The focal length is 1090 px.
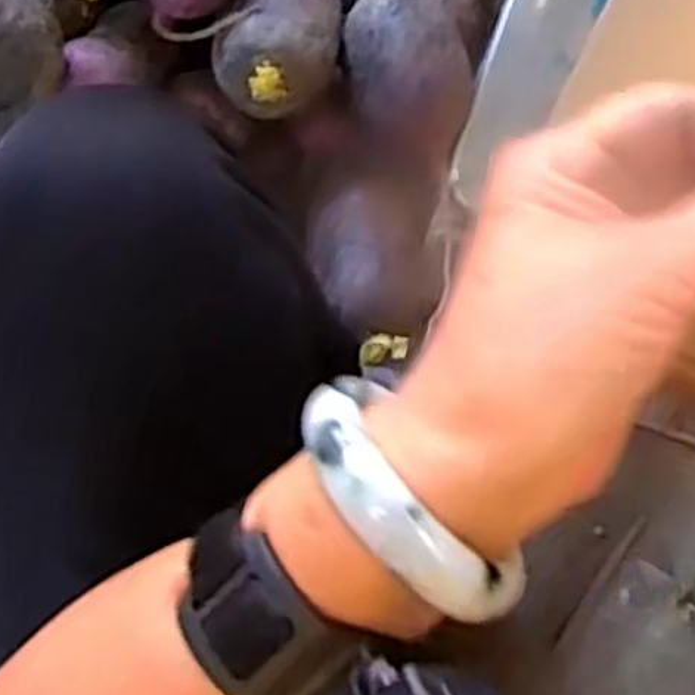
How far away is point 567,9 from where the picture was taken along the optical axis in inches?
25.56

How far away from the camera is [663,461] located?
2.492ft

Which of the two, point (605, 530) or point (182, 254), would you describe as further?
point (605, 530)

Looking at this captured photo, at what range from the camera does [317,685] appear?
29.6 centimetres

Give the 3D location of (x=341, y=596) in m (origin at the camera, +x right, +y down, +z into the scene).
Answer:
(-0.002, 0.063, 0.290)

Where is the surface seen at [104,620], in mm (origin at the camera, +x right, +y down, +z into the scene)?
(-69, 76, 311)

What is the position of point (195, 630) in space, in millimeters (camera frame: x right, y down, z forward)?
(-41, 74, 297)

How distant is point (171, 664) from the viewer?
298 mm

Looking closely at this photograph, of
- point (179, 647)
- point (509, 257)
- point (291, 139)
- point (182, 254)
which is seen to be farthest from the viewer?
point (291, 139)

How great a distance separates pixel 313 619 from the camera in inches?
11.33

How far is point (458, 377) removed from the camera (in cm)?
27.2

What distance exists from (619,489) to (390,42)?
344 millimetres

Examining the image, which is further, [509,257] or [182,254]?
[182,254]

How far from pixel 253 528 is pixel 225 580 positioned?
15 mm

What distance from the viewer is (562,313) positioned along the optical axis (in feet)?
0.85

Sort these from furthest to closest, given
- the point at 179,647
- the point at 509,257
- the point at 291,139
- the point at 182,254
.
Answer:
1. the point at 291,139
2. the point at 182,254
3. the point at 179,647
4. the point at 509,257

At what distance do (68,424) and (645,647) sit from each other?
0.50m

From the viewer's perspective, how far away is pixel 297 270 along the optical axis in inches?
16.42

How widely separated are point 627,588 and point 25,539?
0.47 m

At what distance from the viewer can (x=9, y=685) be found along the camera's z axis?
322 millimetres

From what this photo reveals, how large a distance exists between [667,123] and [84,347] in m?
0.22

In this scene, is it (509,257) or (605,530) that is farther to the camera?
(605,530)

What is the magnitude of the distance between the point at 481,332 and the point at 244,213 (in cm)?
15.4
